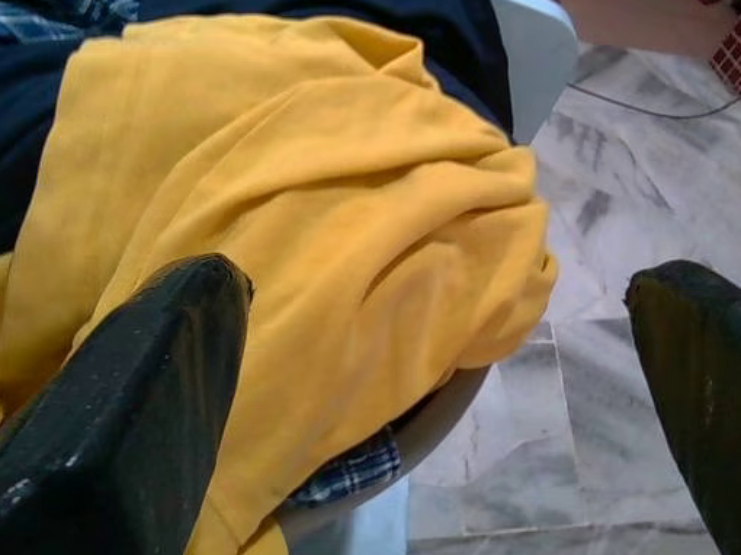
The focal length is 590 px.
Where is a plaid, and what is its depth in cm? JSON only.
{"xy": [372, 462], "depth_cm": 23.5}
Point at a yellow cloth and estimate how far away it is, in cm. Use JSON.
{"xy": [295, 147], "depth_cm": 20.0}
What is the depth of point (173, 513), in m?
0.073
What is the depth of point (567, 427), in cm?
97.6
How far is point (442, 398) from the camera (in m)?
0.275
